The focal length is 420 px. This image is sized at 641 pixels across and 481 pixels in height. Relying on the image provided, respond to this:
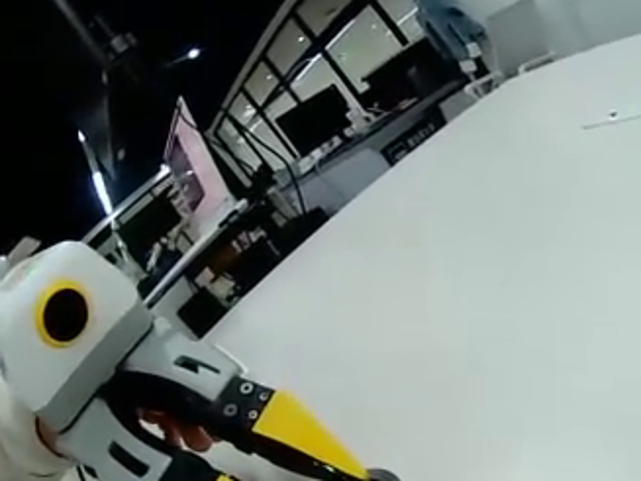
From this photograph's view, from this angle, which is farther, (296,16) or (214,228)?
(296,16)

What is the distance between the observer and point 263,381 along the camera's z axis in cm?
32.1

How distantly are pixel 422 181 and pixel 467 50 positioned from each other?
6.786 feet

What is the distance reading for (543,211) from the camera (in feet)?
0.859

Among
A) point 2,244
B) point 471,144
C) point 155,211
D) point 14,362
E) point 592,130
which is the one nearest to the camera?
point 14,362

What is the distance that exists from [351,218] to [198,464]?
501 millimetres

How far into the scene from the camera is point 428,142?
0.791 meters

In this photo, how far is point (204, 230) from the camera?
975 millimetres

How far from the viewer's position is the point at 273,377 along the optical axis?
12.46 inches

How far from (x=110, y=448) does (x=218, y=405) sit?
0.055 meters

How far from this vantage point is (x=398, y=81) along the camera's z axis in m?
2.783

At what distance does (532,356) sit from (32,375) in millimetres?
214

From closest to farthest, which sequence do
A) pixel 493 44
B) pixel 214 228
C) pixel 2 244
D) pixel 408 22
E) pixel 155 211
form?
1. pixel 214 228
2. pixel 493 44
3. pixel 408 22
4. pixel 155 211
5. pixel 2 244

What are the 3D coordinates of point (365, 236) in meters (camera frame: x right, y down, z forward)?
(0.053, -0.005, 0.489)

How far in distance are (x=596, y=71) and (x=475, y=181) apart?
376mm

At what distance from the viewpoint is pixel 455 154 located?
567 mm

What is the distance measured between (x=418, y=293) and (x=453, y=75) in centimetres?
250.8

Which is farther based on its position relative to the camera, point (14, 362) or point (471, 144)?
point (471, 144)

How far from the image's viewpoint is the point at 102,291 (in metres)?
0.166

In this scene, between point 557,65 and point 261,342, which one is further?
point 557,65

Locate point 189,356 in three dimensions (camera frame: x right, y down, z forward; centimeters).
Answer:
(-6.2, 5.2, 18.1)

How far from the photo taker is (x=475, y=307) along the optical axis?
0.717 feet

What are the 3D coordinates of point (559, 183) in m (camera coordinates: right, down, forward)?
(0.181, -0.052, 0.282)
